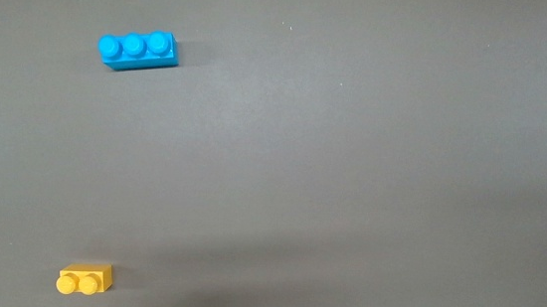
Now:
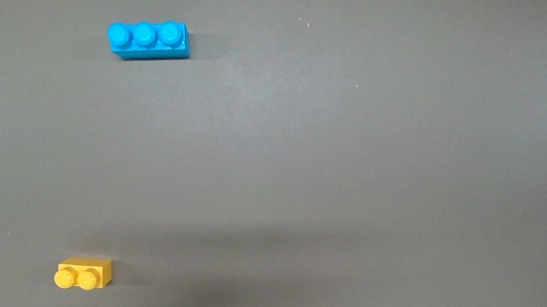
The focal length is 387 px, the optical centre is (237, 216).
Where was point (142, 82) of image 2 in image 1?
[134, 91]
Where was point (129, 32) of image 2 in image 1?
[119, 43]
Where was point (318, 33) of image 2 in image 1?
[301, 35]
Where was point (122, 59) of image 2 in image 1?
[113, 69]
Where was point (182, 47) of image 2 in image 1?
[170, 55]
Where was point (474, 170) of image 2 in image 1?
[460, 160]
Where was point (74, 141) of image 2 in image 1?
[70, 151]
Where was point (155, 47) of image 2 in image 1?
[144, 56]
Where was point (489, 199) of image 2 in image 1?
[477, 188]
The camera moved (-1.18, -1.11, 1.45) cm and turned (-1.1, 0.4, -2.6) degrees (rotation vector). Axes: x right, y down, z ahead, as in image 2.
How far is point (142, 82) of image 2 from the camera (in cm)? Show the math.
Match in image 1: (134, 91)
Lens distortion: small
With the camera's turn undone = (134, 91) rotated by (1.1, -0.4, 2.6) degrees = (136, 78)
Disparity in x = 136 - 142 = -6 px, too small to triangulate
Depth ≈ 52.6 cm
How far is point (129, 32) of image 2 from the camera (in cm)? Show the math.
Match in image 1: (119, 43)
Lens distortion: small
With the camera's turn undone = (119, 43) rotated by (1.1, -0.4, 2.6) degrees = (123, 28)
Disparity in x = 123 - 129 = -6 px, too small to triangulate
Depth ≈ 46.9 cm
